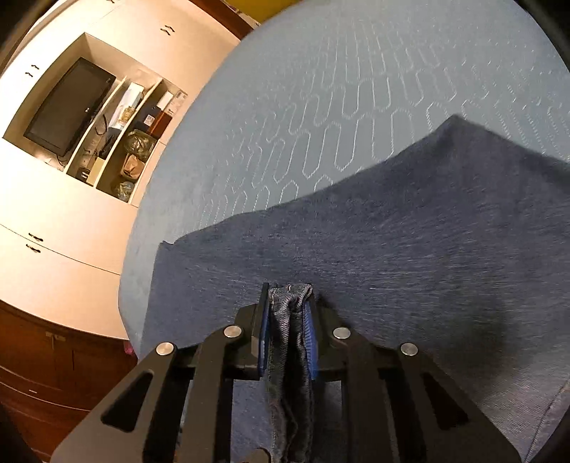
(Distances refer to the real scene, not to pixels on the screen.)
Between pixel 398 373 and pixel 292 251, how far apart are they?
12.2 cm

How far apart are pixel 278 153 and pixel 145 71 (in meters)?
1.921

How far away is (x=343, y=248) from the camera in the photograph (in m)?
0.143

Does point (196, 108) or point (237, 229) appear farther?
point (196, 108)

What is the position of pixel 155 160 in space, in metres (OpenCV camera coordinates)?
(-0.978, -0.564, 1.364)

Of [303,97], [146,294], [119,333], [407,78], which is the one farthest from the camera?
[119,333]

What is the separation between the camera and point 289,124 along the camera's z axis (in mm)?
263

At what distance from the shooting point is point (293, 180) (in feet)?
0.734

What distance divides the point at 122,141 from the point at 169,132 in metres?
0.399

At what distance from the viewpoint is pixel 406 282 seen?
0.111 meters

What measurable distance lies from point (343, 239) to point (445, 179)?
8.0 centimetres

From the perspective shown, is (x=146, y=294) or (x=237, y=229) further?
(x=146, y=294)

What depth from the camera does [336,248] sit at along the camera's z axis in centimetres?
14.7

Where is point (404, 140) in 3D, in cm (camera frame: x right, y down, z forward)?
(10.1, -8.2, 15.8)

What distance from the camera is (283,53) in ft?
1.312

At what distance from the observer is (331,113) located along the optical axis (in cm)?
22.5

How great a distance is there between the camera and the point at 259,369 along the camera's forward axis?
65 mm

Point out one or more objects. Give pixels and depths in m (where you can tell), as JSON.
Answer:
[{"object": "quilted bed", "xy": [356, 107], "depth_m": 0.204}, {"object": "TV", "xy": [68, 107]}, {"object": "pants", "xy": [392, 267], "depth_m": 0.119}]
